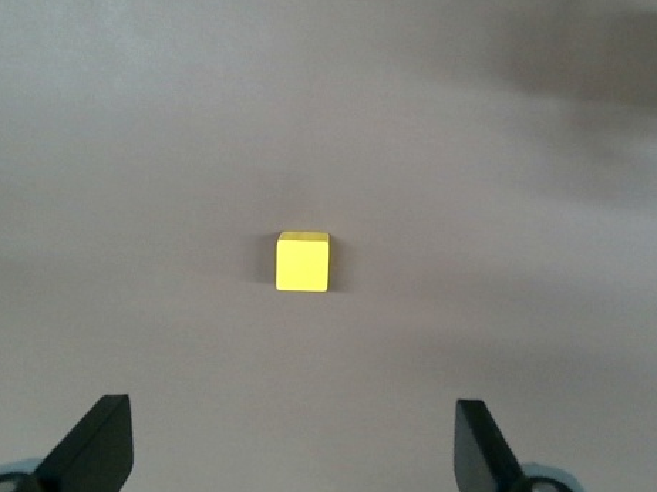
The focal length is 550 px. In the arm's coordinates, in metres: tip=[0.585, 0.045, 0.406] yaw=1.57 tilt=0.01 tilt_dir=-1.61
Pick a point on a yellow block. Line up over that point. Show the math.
Yellow block: at (305, 252)
Where the gripper would land: (325, 225)
Offset right in the picture: about -0.018 m
Offset up in the picture: about -0.018 m
Picture right, in the arm's axes = (cos(yaw), sin(yaw)) = (cos(1.57), sin(1.57)) = (0.001, 1.000)
Picture up, in the arm's axes = (-sin(yaw), cos(yaw)) = (-1.000, 0.001)
Move = offset right * picture right + offset up * picture up = -0.018 * (0.001, 1.000) + (-0.018) * (-1.000, 0.001) = (0.018, -0.018) m
Goal = tip + move = (0.585, 0.045) + (0.018, -0.018) = (0.603, 0.027) m
Distance to move = sqrt(0.018^2 + (-0.018)^2) = 0.025 m
Lined up before the move (within 0.02 m)? 0.025 >= 0.02, so no
